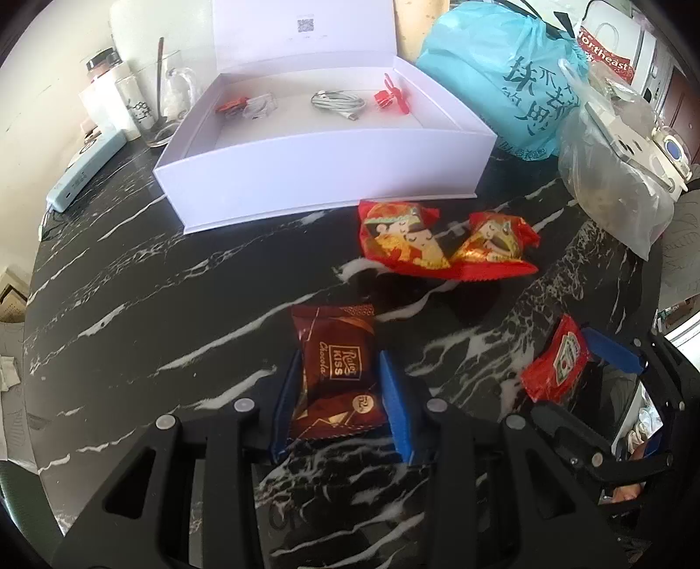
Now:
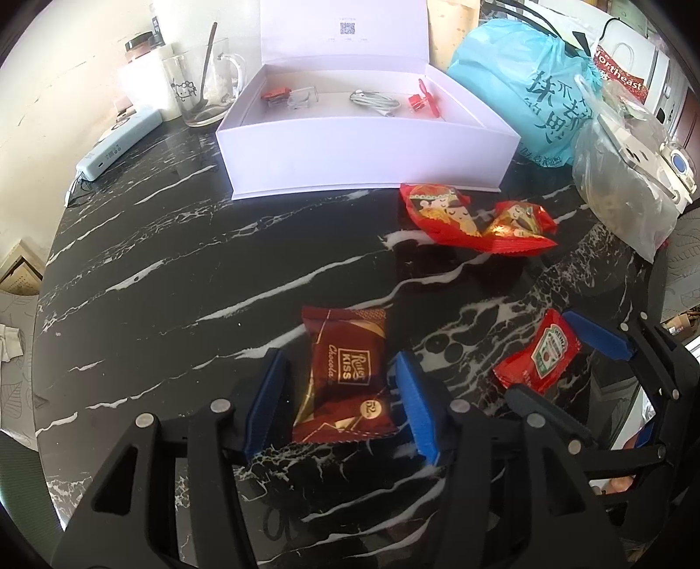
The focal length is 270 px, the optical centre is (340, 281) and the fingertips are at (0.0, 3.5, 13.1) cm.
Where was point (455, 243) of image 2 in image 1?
[416, 273]
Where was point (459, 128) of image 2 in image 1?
[428, 133]
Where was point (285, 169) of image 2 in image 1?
[233, 198]
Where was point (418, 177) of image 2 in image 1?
[381, 189]
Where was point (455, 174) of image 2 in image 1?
[424, 182]
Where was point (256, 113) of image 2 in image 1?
[208, 134]
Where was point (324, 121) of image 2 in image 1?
[276, 142]
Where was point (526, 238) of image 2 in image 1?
[501, 263]
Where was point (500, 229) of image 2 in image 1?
[470, 254]
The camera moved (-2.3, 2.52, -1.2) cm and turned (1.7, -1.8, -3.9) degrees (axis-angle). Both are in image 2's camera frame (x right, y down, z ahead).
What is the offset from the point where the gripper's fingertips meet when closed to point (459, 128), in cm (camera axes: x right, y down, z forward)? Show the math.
Same point in image 1: (428, 133)
Lens distortion: too large to triangulate
Estimated depth ~ 14.9 cm
Right of the camera ~ 8.1 cm
Down from the camera ~ -10.4 cm
From the fingertips = (right, down, depth) - fingertips = (8.1, -10.4, 14.9) - (0.0, 3.5, 13.1) = (8.1, -13.9, 1.8) cm
If I closed now, would that point be between the fingertips? no
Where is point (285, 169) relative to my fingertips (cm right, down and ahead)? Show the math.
Same point in image 1: (233, 198)
Lens distortion: too large to triangulate
Estimated depth ~ 17.3 cm
Right of the camera ~ -3.9 cm
Down from the camera ~ -7.8 cm
From the fingertips = (right, down, depth) - fingertips = (-3.9, -7.8, 17.3) - (0.0, 3.5, 13.1) = (-3.9, -11.3, 4.2) cm
If I closed now, would that point be between the fingertips? no
